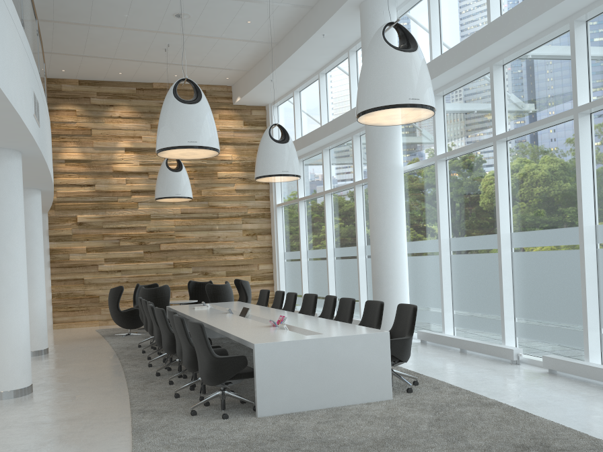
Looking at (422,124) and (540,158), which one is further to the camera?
(422,124)

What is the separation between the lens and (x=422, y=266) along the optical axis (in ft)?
36.0

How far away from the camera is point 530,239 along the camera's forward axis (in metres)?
8.24

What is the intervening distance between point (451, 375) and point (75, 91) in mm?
13051

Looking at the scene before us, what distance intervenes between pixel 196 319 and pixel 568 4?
6.28m

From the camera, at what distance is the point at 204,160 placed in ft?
56.4

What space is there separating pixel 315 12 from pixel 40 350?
8492mm

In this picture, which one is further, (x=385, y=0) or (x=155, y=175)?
(x=155, y=175)

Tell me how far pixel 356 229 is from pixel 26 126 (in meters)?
8.00

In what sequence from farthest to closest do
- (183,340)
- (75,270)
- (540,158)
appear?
(75,270) → (540,158) → (183,340)

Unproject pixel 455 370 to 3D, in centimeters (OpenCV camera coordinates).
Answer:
(202, 190, 778)

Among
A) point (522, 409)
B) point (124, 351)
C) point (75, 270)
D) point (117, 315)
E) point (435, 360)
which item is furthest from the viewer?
point (75, 270)

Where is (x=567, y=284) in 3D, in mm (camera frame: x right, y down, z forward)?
(3358, 746, 7576)

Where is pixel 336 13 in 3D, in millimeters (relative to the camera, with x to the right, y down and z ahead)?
(646, -3987, 11474)

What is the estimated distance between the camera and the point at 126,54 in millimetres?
14612

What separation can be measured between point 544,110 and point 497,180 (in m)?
1.15

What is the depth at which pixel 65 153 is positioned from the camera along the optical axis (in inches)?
632

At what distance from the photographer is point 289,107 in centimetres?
1690

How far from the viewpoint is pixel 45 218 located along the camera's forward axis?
15763 millimetres

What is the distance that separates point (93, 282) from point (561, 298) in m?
12.2

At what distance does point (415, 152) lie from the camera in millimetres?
11162

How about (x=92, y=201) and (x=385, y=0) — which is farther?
(x=92, y=201)

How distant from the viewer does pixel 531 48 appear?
8.15 metres
